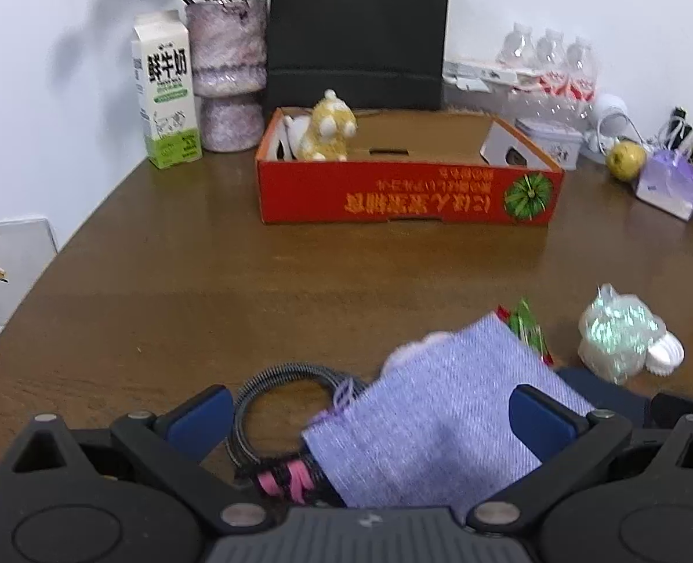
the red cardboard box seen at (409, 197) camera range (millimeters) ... 433
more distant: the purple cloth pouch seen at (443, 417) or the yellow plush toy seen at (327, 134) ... yellow plush toy
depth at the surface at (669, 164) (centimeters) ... 49.8
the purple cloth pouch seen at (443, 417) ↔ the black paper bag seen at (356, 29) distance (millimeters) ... 539
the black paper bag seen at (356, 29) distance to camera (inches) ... 21.1
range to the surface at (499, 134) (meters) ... 0.583
